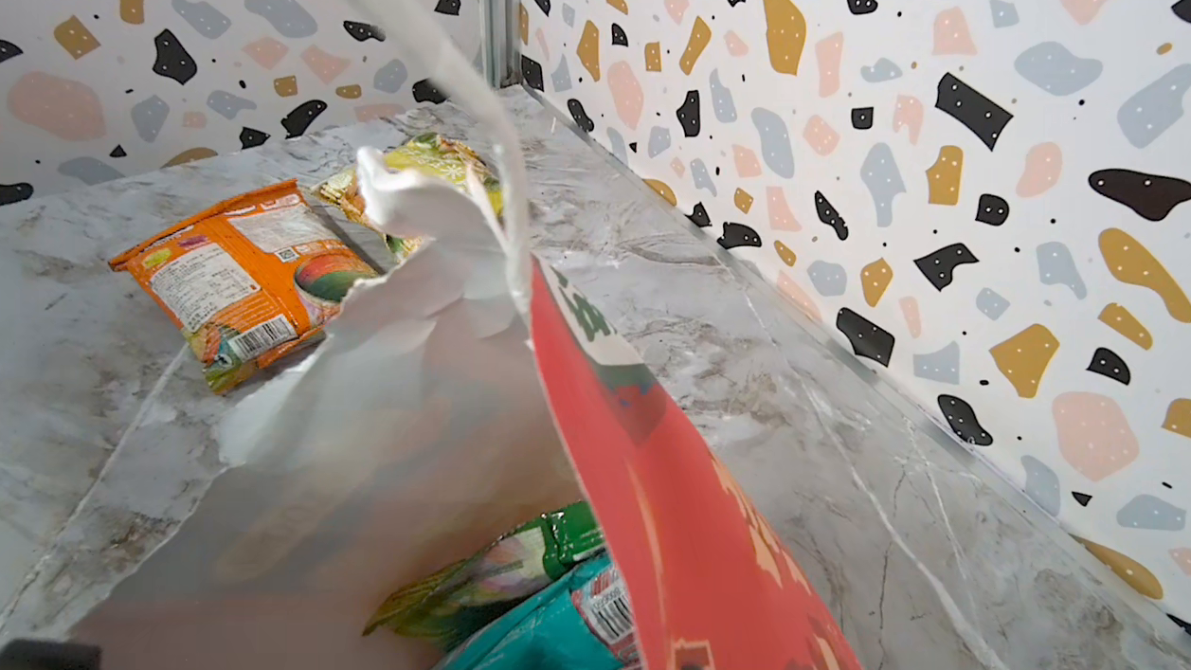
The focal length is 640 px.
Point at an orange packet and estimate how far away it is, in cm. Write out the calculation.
Pixel: (248, 273)
Endpoints: (181, 327), (317, 215)
Span in the image = √((317 − 181)² + (327 − 215)²) = 176 px
Physical span ≈ 12.0 cm
Depth = focal length × physical span ÷ span in the image = 640 × 12.0 ÷ 176 = 43.6 cm
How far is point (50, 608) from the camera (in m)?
0.32
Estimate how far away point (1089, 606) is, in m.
0.41
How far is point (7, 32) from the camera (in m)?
0.49
